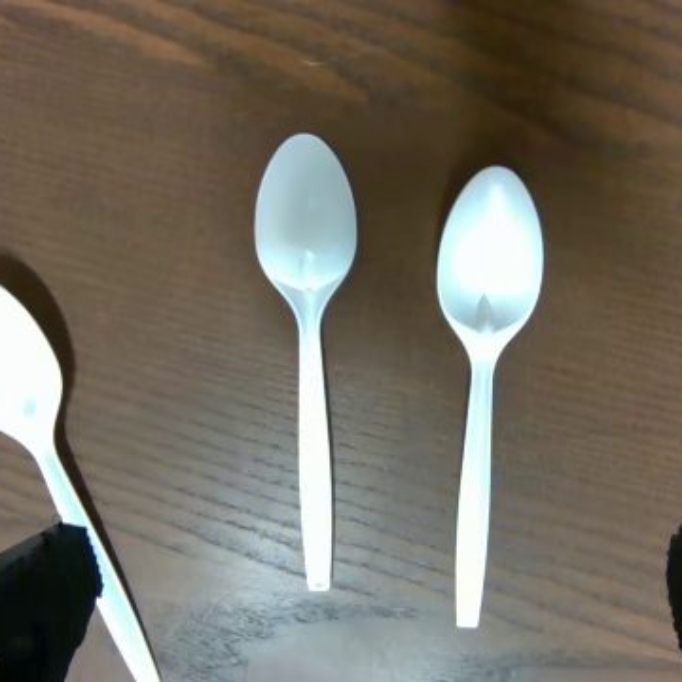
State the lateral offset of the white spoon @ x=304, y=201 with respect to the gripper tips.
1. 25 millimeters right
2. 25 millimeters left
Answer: 2
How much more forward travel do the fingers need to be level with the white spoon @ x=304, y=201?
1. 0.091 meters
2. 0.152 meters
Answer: 2
